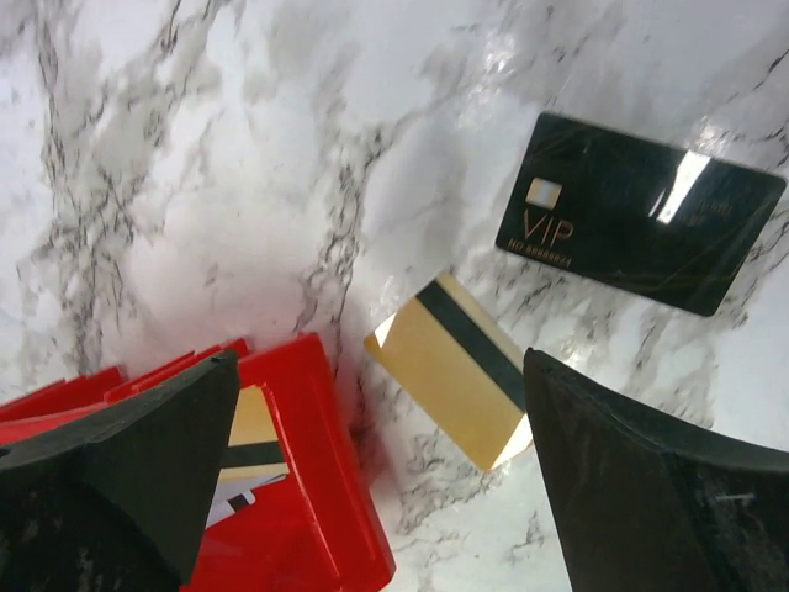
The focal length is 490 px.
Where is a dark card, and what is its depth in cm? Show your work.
Pixel: (647, 218)
Endpoints: (519, 173), (748, 249)
Size in pixels = √((748 − 519)² + (249 − 173)²) = 241 px
Physical size ≈ 8.5 cm
Distance = focal length × physical size ÷ size in pixels = 490 × 8.5 ÷ 241 = 17.3 cm
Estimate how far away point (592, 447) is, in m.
0.097
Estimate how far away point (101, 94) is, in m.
0.220
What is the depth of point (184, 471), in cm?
11.1
